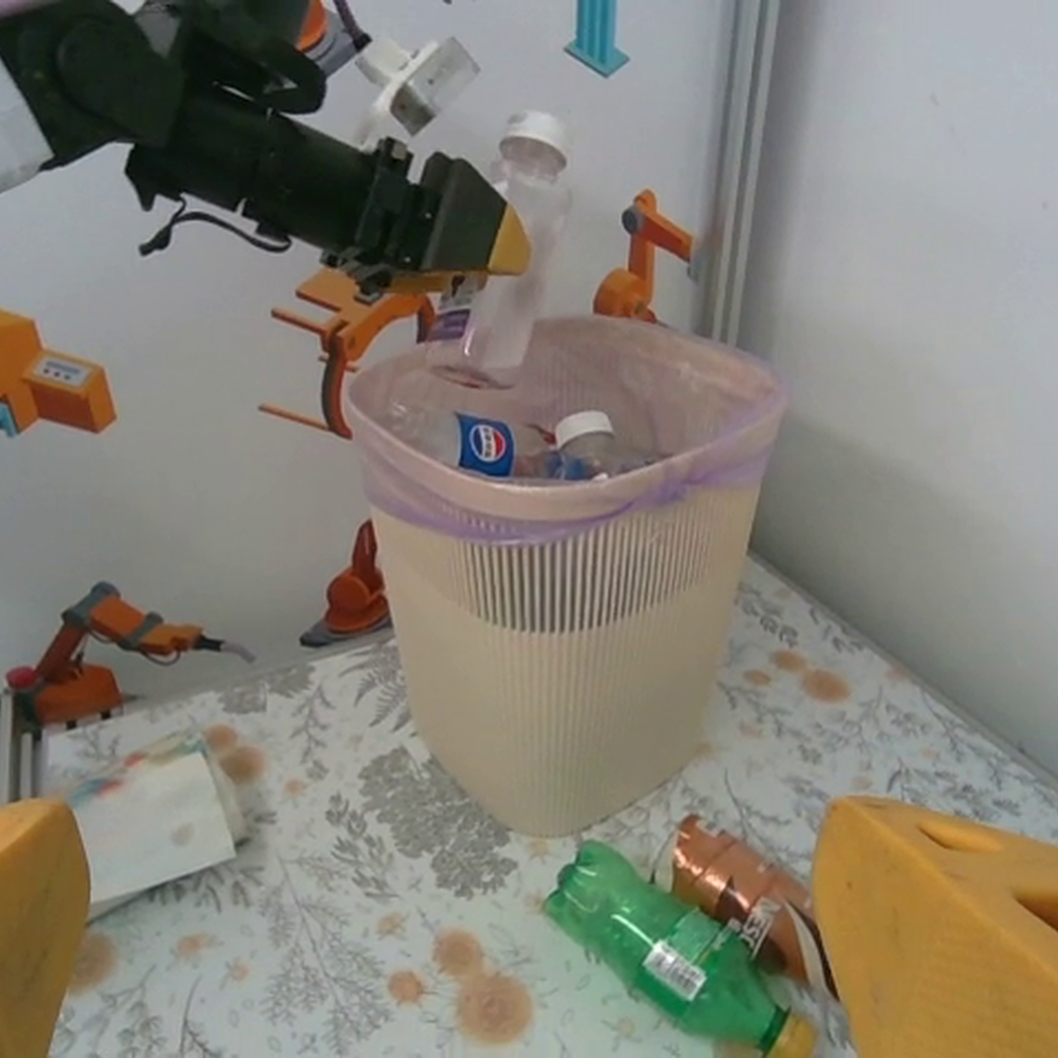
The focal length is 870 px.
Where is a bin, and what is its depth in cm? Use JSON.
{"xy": [574, 664], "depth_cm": 53.3}
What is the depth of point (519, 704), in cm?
55.8
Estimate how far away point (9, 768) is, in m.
0.710
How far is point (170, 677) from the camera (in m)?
0.850
